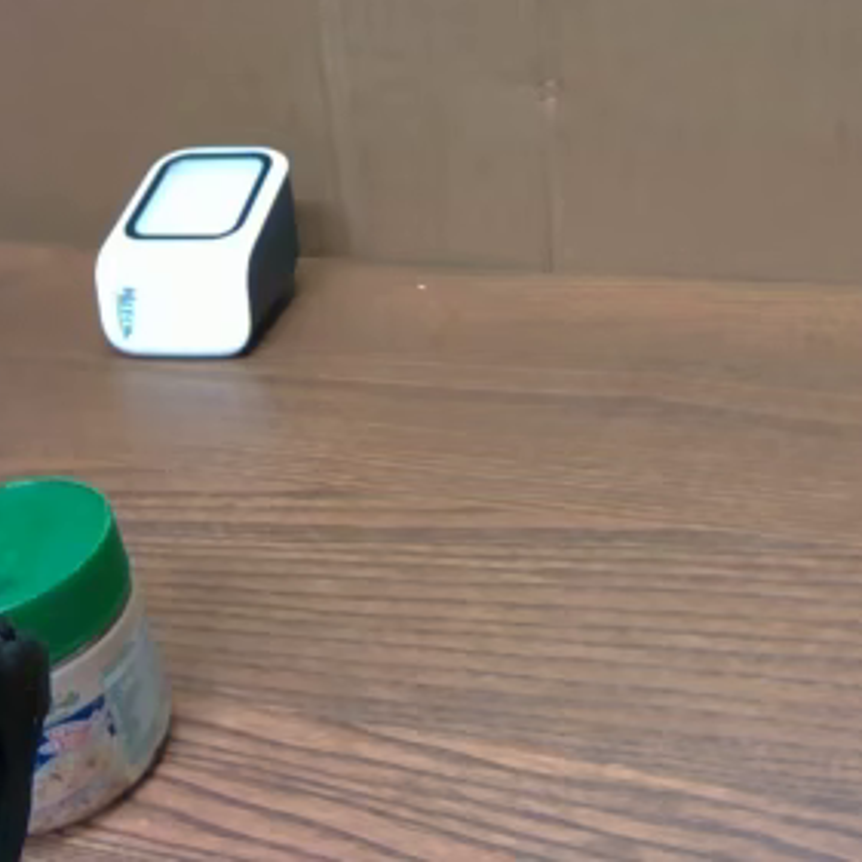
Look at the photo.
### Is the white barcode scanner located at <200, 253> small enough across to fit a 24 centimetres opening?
yes

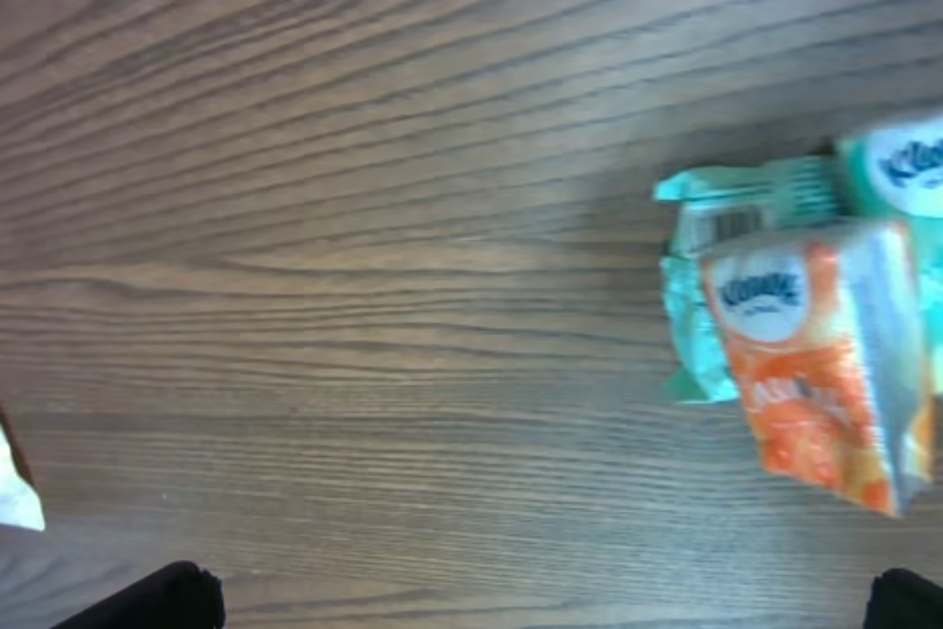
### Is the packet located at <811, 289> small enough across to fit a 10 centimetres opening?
yes

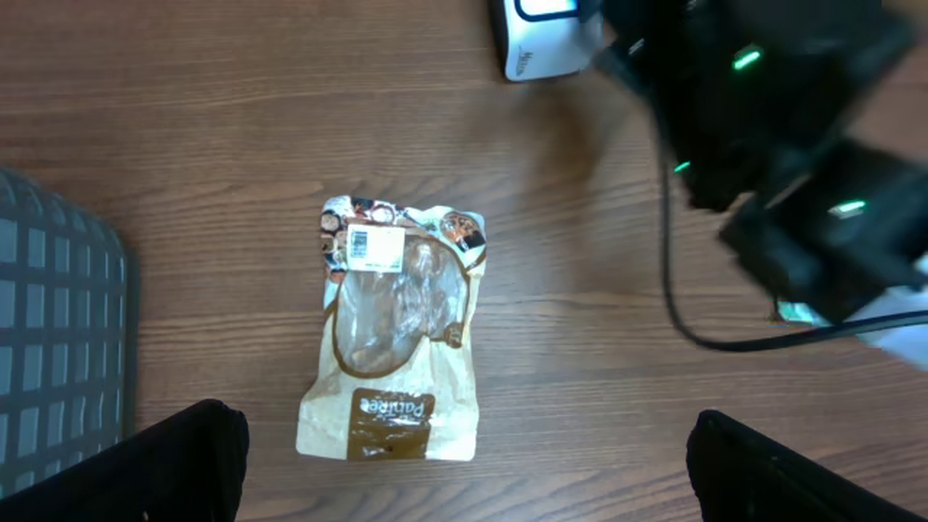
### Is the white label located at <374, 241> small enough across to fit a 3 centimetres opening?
no

